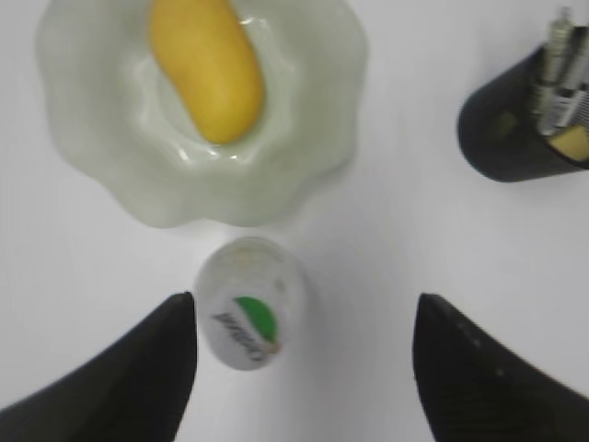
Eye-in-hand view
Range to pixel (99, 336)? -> Around 13.0 inches
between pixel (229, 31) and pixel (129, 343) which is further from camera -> Pixel (229, 31)
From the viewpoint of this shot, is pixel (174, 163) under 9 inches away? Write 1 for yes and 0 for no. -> 0
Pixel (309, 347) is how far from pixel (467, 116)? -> Around 8.2 inches
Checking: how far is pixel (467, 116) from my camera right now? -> Around 13.4 inches
